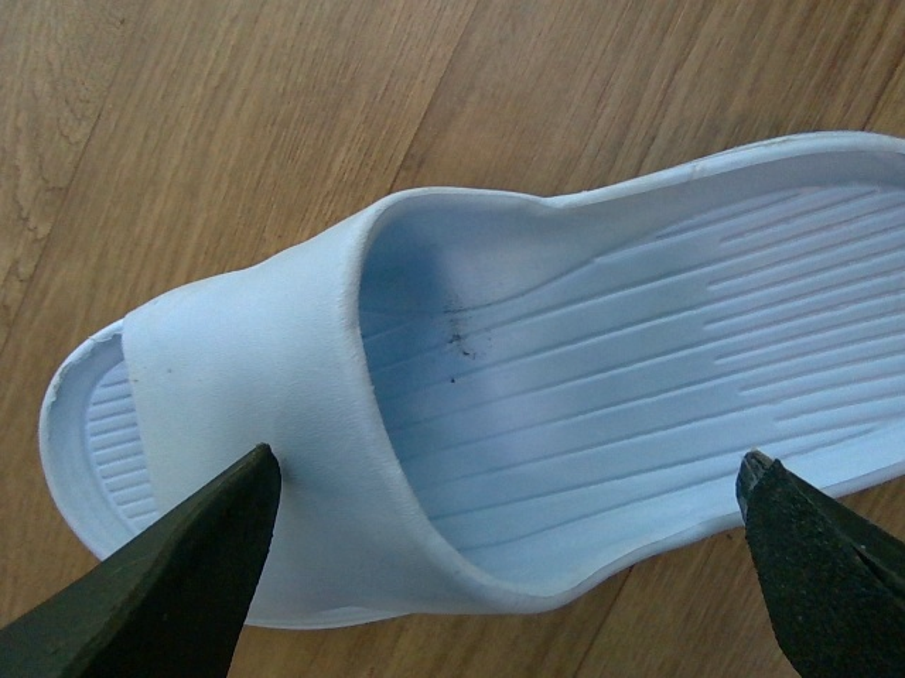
[request] is there a blue slipper here
Answer in JSON.
[reply] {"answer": true}
